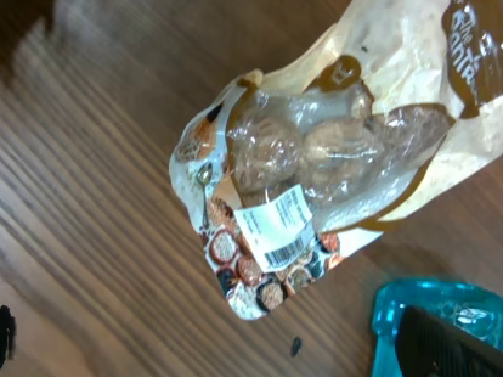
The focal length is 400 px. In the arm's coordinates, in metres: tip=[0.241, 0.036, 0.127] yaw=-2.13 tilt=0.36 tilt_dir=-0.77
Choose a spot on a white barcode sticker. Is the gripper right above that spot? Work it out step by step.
White barcode sticker: pixel (275, 224)
Spot straight below the gripper: (182, 220)
Gap right in the image ≈ 0.048 m
Gap up in the image ≈ 0.003 m
Image right, in the arm's axes = (cos(yaw), sin(yaw)) = (cos(-2.13), sin(-2.13)) = (-0.531, -0.848)
Image up, in the arm's axes = (-sin(yaw), cos(yaw)) = (0.848, -0.531)
Move = gap right · image right + gap up · image up = 0.048 · (-0.531, -0.848) + 0.003 · (0.848, -0.531) = (-0.023, -0.042) m
New position = tip + move = (0.241, 0.036) + (-0.023, -0.042) = (0.218, -0.006) m
Distance to move = √((-0.023)² + (-0.042)²) = 0.048 m
Lined up (within 0.02 m)? 0.048 ≥ 0.02, so no
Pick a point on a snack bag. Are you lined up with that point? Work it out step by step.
Snack bag: pixel (334, 140)
Spot straight below the gripper: (182, 220)
Gap right in the image ≈ 0.075 m
Gap up in the image ≈ 0.047 m
Image right, in the arm's axes = (cos(yaw), sin(yaw)) = (cos(-2.13), sin(-2.13)) = (-0.531, -0.848)
Image up, in the arm's axes = (-sin(yaw), cos(yaw)) = (0.848, -0.531)
Move = gap right · image right + gap up · image up = 0.075 · (-0.531, -0.848) + 0.047 · (0.848, -0.531) = (0.000, -0.089) m
New position = tip + move = (0.241, 0.036) + (0.000, -0.089) = (0.241, -0.053) m
Distance to move = √(0.000² + (-0.089)²) = 0.089 m
Lined up (within 0.02 m)? 0.089 ≥ 0.02, so no
